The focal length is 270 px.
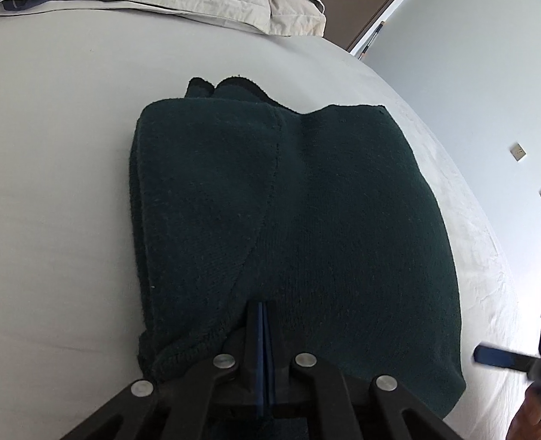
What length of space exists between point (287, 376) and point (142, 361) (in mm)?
64

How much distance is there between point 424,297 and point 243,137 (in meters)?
0.147

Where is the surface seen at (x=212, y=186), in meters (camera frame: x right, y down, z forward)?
(-0.028, -0.016, 0.123)

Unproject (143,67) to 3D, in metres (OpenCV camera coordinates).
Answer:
(-0.129, -0.163, 0.217)

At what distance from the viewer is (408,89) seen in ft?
6.076

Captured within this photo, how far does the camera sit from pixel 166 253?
10.0cm

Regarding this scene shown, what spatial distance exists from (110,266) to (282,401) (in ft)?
0.321

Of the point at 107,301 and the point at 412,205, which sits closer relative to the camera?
the point at 107,301

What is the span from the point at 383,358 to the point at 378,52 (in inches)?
114.88

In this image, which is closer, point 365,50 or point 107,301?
point 107,301

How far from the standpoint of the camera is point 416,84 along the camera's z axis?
177.1cm

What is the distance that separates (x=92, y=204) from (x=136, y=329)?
0.235 ft

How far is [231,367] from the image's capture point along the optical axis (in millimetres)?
69

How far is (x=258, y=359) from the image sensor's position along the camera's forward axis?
74 mm

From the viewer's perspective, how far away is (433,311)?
137 mm

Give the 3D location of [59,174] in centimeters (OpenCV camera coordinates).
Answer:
(-12.3, -2.9, 11.6)

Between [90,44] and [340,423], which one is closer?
[340,423]

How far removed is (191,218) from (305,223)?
61mm

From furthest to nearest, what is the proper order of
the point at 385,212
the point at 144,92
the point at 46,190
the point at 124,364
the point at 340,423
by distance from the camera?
1. the point at 144,92
2. the point at 385,212
3. the point at 46,190
4. the point at 124,364
5. the point at 340,423

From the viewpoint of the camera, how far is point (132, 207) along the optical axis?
0.128 meters

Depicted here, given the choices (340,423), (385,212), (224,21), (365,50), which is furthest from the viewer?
(365,50)

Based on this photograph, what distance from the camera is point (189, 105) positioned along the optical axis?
145 mm

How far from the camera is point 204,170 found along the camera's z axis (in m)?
0.126
